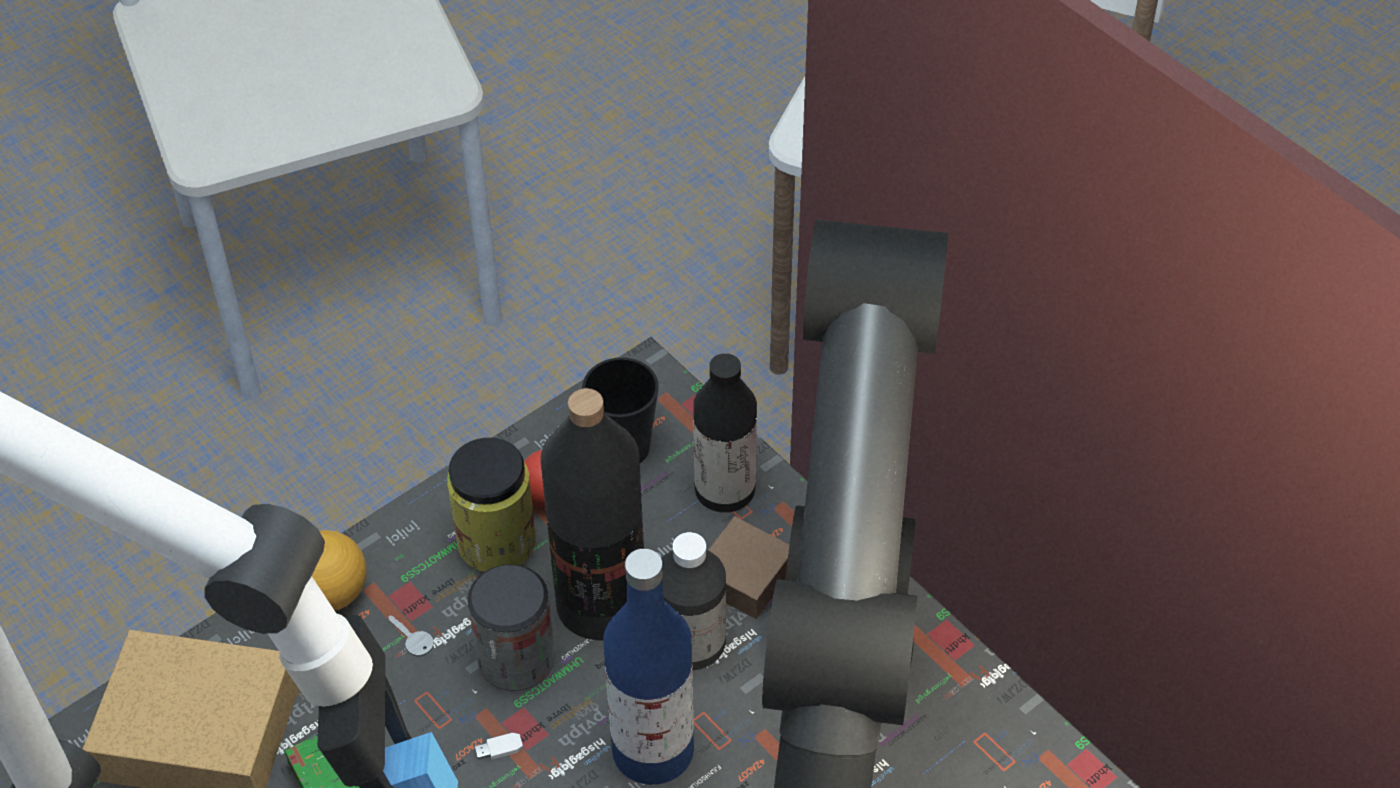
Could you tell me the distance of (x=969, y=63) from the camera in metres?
1.992

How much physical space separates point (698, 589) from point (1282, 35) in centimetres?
216.4

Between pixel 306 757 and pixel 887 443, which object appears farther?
pixel 306 757

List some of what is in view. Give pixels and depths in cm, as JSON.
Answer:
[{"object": "box", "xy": [191, 714], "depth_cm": 196.8}]

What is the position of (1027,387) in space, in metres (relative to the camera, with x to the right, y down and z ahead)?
(0.333, -0.007, 2.204)

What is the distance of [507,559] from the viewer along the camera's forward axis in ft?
6.924

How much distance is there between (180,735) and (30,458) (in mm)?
659

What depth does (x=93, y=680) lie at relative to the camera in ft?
9.612

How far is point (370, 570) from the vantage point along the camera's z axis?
213.4 centimetres

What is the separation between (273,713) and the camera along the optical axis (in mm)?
1978

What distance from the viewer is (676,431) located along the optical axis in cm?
224.0

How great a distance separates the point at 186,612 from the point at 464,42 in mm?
1200

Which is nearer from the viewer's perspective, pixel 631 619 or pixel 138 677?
pixel 631 619

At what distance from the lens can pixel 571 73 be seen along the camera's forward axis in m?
3.673

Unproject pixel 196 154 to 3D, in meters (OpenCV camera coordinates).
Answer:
(-0.675, -0.321, 2.908)

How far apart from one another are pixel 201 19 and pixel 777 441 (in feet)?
3.353

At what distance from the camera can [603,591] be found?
201.6 cm

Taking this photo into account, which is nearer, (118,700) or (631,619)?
(631,619)
